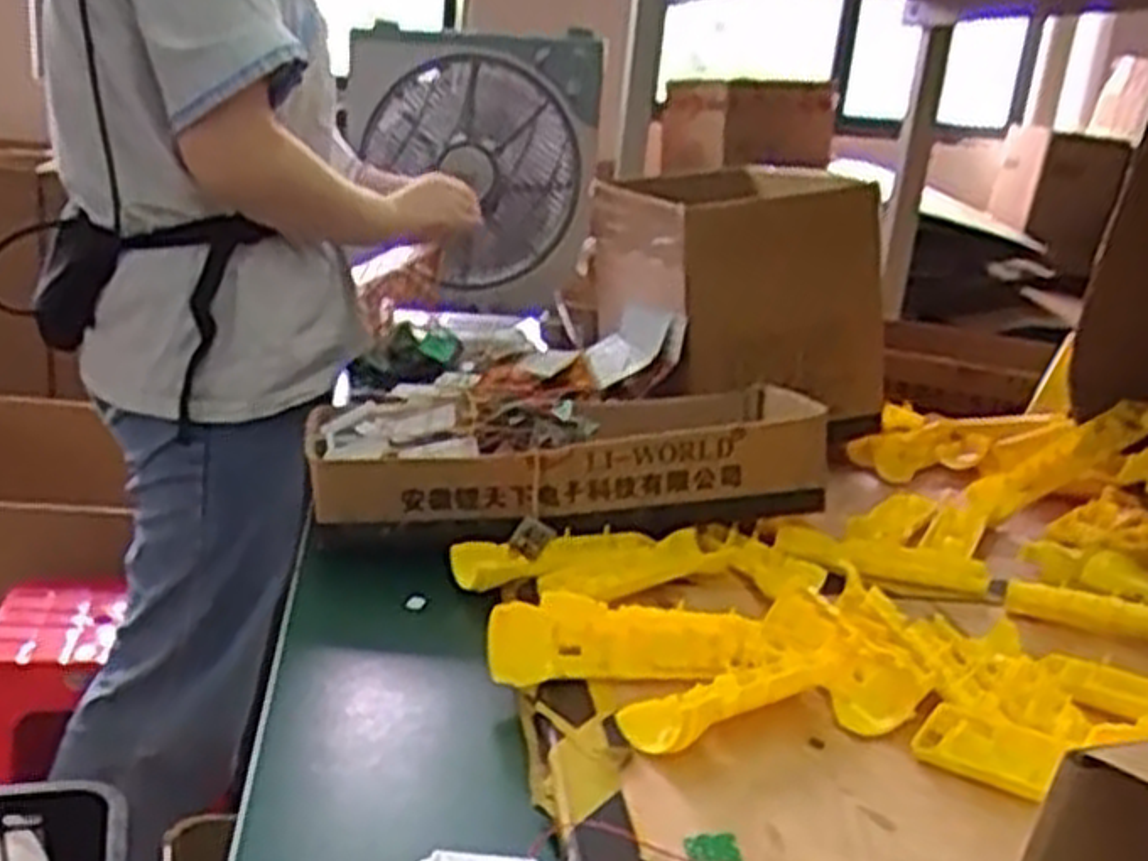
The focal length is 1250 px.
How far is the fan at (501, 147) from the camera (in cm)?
183.0
